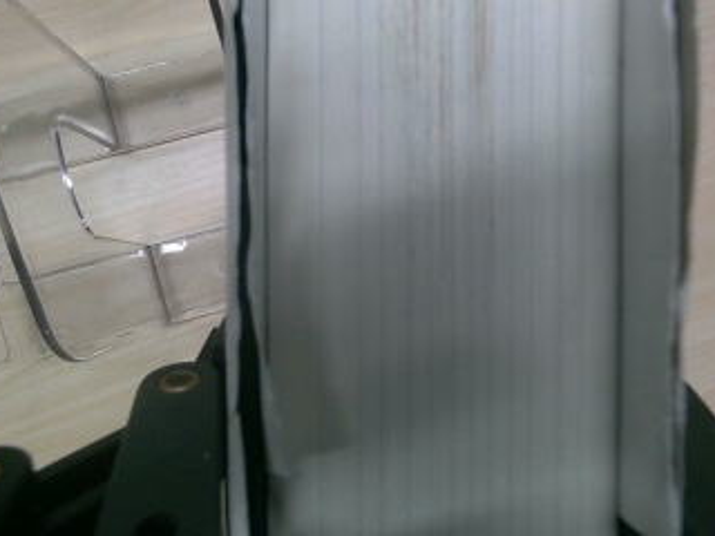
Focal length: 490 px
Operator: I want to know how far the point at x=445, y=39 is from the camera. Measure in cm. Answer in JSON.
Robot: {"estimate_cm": 6.2}
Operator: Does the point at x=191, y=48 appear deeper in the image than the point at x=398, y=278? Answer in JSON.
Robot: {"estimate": true}
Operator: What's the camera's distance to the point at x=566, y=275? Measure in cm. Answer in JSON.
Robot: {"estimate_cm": 6.3}
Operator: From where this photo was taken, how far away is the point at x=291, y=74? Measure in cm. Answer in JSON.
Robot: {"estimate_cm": 6.2}
